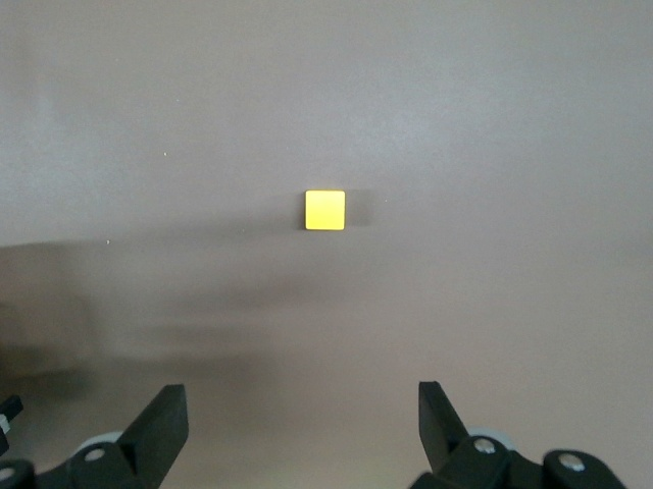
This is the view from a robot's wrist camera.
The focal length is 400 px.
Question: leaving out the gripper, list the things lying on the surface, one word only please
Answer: block

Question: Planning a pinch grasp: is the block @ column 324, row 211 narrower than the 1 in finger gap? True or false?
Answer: False.

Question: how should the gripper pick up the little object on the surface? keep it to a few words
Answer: grip it gently by opposite sides

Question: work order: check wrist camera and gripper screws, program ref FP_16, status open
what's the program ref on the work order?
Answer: it's FP_16

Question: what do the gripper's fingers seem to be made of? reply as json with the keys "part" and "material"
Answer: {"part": "gripper fingers", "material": "black plastic, apparently"}

